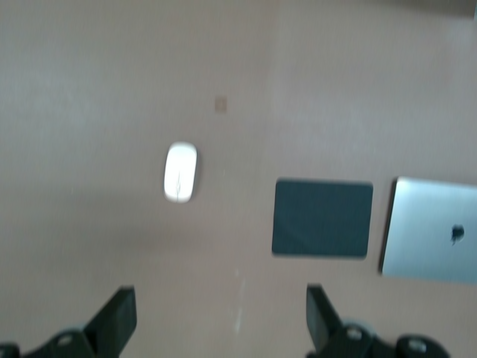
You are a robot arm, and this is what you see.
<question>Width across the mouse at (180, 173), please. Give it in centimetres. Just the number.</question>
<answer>5.9</answer>
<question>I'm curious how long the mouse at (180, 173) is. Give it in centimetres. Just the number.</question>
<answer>11.4</answer>
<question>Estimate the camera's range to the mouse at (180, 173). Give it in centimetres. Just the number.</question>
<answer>57.8</answer>
